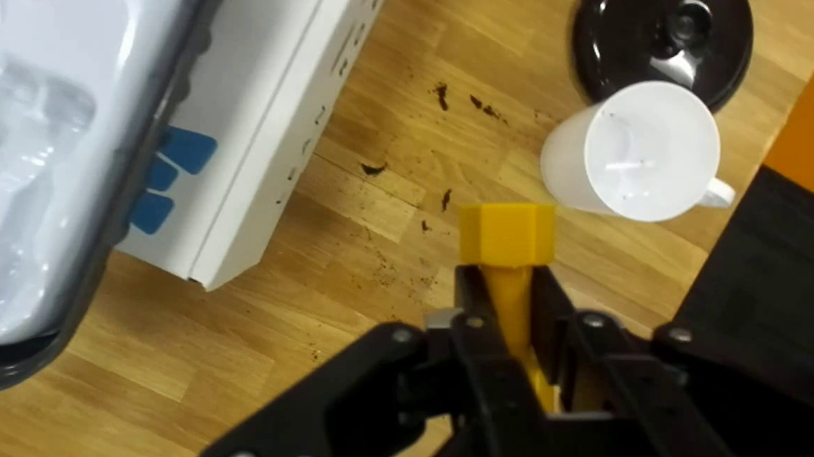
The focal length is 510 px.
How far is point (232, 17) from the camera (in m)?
0.213
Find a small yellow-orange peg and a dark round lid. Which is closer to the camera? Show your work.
Small yellow-orange peg: at (507, 234), depth ≈ 16.1 cm
Dark round lid: at (666, 36), depth ≈ 32.6 cm
Comparison: 16.1 < 32.6
Closer: small yellow-orange peg
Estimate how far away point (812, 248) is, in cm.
118.5
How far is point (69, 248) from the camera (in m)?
0.186
